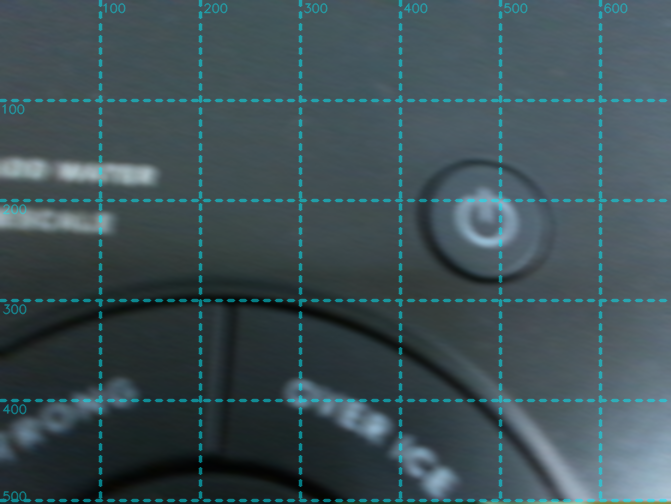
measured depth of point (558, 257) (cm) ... 6.1
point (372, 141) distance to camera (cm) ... 6.3
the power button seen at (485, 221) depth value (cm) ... 6.1
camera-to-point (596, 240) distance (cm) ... 6.2
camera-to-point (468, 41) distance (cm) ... 6.8
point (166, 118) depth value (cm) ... 6.1
